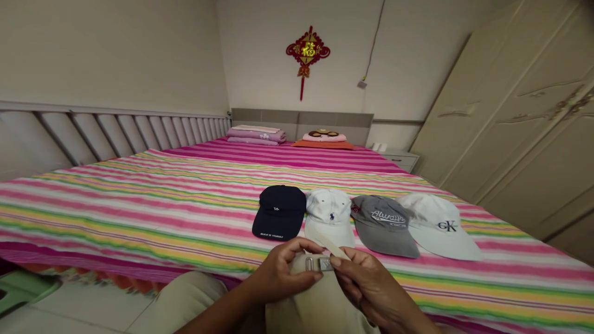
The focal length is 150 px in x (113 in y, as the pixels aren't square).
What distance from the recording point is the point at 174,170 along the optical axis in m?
0.866

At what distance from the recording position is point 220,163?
99.1cm

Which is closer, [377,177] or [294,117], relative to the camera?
[377,177]

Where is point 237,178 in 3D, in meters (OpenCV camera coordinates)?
(-0.287, 0.071, 0.794)

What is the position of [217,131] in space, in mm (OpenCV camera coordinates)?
(-1010, -679, 2021)

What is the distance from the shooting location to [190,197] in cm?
60.1

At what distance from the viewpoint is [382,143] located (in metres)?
2.162

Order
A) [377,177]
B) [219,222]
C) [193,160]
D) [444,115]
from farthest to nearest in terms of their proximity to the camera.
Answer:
[444,115]
[193,160]
[377,177]
[219,222]

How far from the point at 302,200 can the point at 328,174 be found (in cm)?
44.5

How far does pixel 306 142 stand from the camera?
1.787 meters

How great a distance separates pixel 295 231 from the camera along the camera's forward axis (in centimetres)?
44.5

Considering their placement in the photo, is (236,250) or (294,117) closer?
(236,250)

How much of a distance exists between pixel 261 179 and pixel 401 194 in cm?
69.1

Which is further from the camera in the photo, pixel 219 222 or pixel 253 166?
pixel 253 166

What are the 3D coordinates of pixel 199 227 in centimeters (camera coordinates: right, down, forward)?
(-28.5, 24.3, 45.6)

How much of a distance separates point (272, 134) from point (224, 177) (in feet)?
3.765

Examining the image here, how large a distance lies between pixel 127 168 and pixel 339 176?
4.172ft

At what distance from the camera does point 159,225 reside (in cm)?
46.0

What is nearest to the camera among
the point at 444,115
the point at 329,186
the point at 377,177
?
the point at 329,186

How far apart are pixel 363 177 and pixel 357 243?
1.841ft

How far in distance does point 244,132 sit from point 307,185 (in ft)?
4.828

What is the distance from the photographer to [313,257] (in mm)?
222

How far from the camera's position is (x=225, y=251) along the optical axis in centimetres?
39.2
